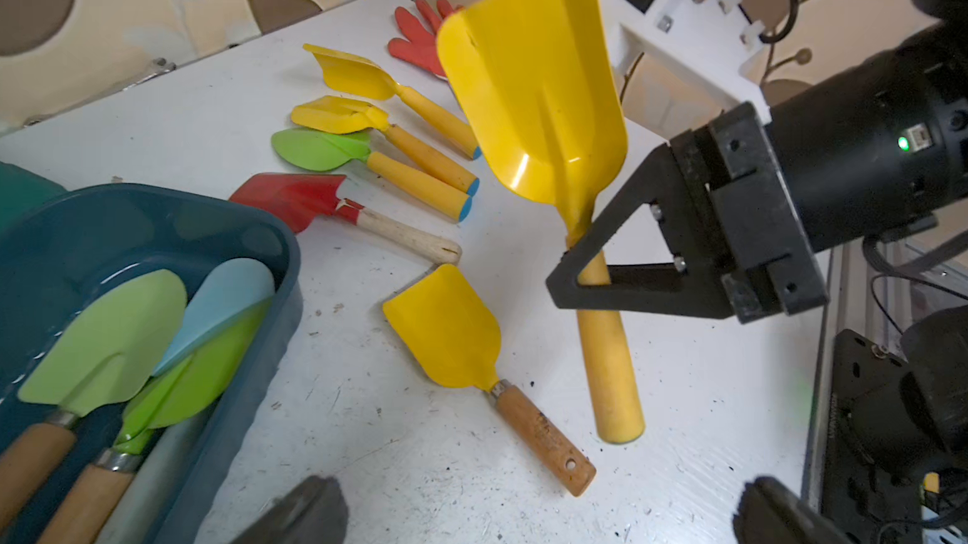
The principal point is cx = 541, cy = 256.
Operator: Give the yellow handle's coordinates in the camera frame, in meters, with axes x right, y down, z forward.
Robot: (0.032, 0.051, 0.195)
